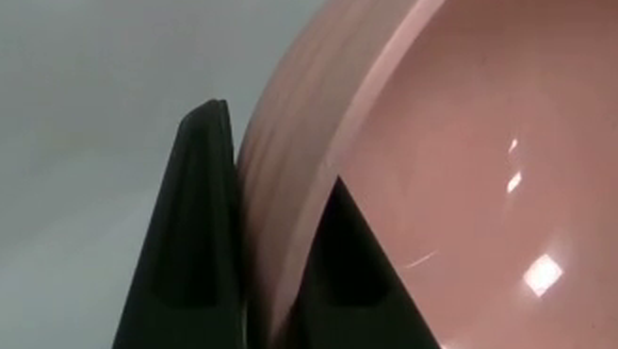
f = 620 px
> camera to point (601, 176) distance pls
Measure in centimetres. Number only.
16.9
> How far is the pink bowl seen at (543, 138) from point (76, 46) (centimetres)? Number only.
12.2
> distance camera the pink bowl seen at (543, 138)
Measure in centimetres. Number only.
16.5
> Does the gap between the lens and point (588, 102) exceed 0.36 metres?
No
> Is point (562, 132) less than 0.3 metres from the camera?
Yes
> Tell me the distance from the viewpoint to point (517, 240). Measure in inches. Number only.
6.8
